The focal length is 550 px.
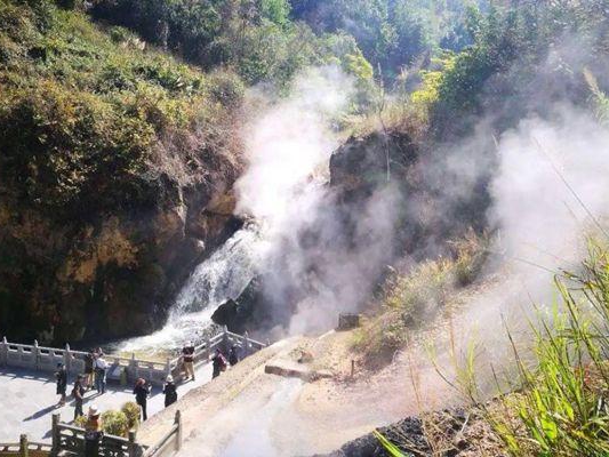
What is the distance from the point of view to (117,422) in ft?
35.6

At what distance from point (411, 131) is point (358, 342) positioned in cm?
1205

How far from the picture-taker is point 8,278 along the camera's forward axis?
20.7m

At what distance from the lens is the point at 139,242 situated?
74.5ft

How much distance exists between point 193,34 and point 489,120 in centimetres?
2325

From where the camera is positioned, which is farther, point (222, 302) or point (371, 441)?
point (222, 302)

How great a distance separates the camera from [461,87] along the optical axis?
21.8 m

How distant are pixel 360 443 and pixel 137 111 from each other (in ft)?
73.5

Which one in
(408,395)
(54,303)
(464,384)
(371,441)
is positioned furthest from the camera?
(54,303)

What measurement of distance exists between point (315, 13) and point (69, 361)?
53551 mm

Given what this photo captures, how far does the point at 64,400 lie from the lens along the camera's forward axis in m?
13.9

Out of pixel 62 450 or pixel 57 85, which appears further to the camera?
pixel 57 85

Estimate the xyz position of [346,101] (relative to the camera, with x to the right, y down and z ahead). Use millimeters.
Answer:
(3141, -9471, 40781)

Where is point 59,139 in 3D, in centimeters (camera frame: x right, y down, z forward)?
(-996, -361, 2214)

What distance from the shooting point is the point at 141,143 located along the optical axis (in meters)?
23.6

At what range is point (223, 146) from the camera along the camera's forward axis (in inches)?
1106

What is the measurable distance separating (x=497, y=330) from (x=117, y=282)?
56.5ft

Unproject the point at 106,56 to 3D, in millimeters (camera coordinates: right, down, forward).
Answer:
(-10561, -9188, 29082)

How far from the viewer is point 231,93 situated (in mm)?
32023

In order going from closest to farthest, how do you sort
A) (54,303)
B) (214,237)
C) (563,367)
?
(563,367) → (54,303) → (214,237)

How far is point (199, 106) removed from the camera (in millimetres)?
28314

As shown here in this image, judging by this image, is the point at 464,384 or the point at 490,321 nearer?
the point at 464,384

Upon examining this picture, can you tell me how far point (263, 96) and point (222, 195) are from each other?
1046 centimetres
